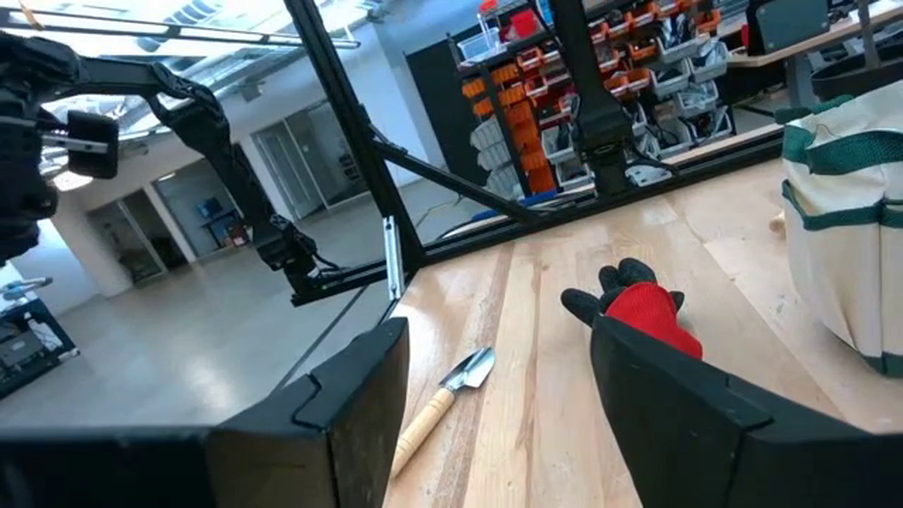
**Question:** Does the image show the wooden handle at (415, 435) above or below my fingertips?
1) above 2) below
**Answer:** 2) below

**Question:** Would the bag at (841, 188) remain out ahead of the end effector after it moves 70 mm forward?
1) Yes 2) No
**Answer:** 1) Yes

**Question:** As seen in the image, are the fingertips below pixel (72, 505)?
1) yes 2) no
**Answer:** 2) no

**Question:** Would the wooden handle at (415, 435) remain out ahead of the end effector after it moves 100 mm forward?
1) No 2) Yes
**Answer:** 2) Yes

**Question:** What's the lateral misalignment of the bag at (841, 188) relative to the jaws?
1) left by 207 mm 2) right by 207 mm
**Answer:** 2) right by 207 mm

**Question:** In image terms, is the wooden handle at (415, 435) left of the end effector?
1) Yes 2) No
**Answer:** 1) Yes

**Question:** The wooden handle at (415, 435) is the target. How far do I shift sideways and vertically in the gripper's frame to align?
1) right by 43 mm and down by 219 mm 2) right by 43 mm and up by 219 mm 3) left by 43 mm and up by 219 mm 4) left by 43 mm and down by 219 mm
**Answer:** 4) left by 43 mm and down by 219 mm

